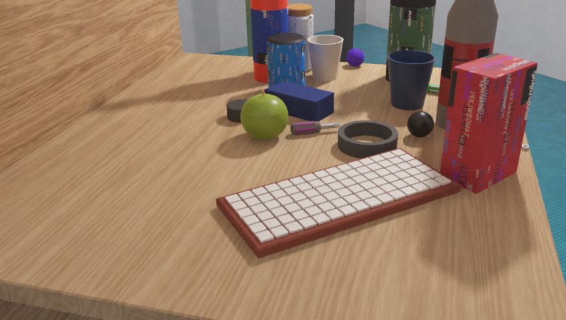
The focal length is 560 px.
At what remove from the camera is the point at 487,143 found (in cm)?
71.6

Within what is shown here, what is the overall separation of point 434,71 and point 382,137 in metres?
0.372

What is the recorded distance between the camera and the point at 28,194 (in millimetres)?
774

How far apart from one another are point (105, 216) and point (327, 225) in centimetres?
28.9

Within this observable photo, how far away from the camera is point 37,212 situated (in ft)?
2.401

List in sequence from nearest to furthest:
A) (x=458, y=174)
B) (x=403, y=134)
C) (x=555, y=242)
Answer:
(x=458, y=174) < (x=403, y=134) < (x=555, y=242)

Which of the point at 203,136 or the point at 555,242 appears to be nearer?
the point at 203,136

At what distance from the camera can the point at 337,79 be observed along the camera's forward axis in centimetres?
117.4

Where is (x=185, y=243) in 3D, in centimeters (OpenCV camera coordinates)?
(-11.7, 9.9, 66.3)

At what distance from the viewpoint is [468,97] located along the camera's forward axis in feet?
2.329

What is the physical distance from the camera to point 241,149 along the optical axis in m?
0.884

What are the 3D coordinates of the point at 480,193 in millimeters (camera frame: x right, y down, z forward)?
(266, 45, 748)

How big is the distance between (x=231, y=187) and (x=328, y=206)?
15.4cm

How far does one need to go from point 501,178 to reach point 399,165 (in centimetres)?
14.1

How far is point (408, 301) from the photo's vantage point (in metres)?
0.565

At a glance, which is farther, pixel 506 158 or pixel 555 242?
pixel 555 242

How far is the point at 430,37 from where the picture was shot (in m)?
1.100
